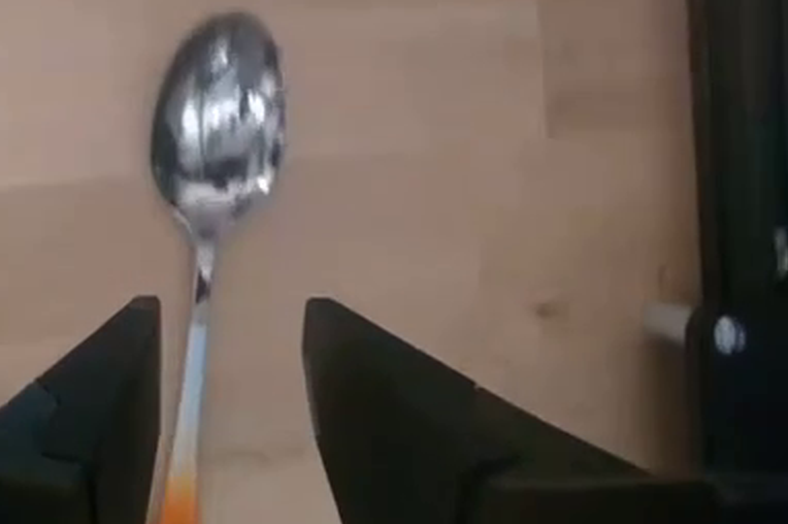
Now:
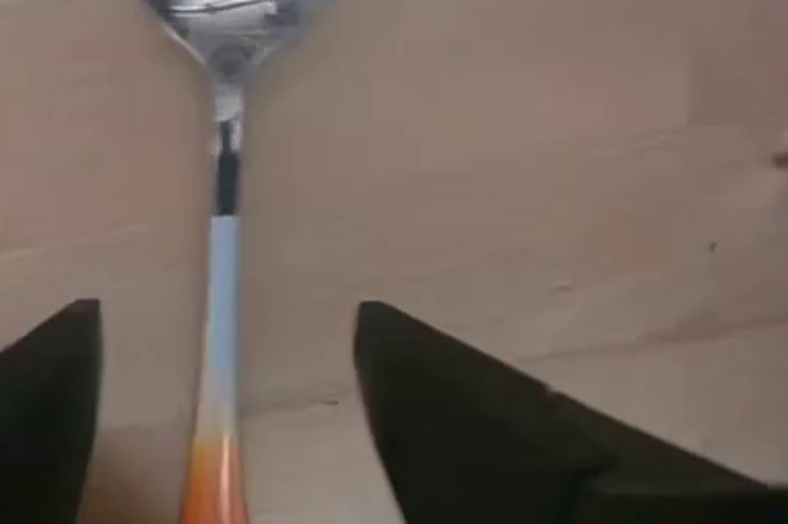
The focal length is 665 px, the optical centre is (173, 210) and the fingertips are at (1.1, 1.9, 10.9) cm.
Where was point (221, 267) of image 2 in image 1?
[194, 359]
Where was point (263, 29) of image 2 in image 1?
[228, 216]
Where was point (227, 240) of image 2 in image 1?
[200, 342]
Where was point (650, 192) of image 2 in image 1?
[462, 325]
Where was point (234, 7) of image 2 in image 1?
[213, 203]
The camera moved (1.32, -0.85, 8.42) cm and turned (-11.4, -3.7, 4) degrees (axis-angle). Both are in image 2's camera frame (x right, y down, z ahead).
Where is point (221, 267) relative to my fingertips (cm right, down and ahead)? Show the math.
Same point in image 1: (194, 359)
Lens distortion: small
Without the rotation = (194, 359) rotated by (11.4, 3.7, -4) degrees = (242, 221)
Disparity in y = 221 − 267 = -46 px
Pixels from centre = 221 − 210 = 11 px
Depth = (focal length × move down − pixels from centre × move ahead) ÷ disparity = (665 × (-0.85) − 11 × 8.42) ÷ (-46) = (-565.25 − 92.62) ÷ (-46) = -657.87 ÷ (-46) = 14.3 cm
Right of the camera = (x − centre x) × depth ÷ focal length = (221 − 173) × 14.3 ÷ 665 = 1.0 cm
Down from the camera = (y − centre y) × depth ÷ focal length = (267 − 210) × 14.3 ÷ 665 = 1.2 cm
Offset = (right, down, depth) − fingertips = (1.0, 1.2, 14.3) − (1.1, 1.9, 10.9) = (-0.1, -0.7, 3.4) cm
Between the fingers? no
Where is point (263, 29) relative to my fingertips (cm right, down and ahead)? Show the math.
Same point in image 1: (228, 216)
Lens distortion: small
Without the rotation = (228, 216) rotated by (11.4, 3.7, -4) degrees = (269, 76)
Disparity in y = 76 − 29 = 47 px
Pixels from centre = 76 − 210 = -134 px
Depth = (focal length × move down − pixels from centre × move ahead) ÷ disparity = (665 × (-0.85) − (-134) × 8.42) ÷ 47 = (-565.25 − (-1128.28)) ÷ 47 = 563.03 ÷ 47 = 12.0 cm
Right of the camera = (x − centre x) × depth ÷ focal length = (263 − 173) × 12.0 ÷ 665 = 1.6 cm
Down from the camera = (y − centre y) × depth ÷ focal length = (29 − 210) × 12.0 ÷ 665 = -3.3 cm
Offset = (right, down, depth) − fingertips = (1.6, -3.3, 12.0) − (1.1, 1.9, 10.9) = (0.5, -5.2, 1.1) cm
Between the fingers? no
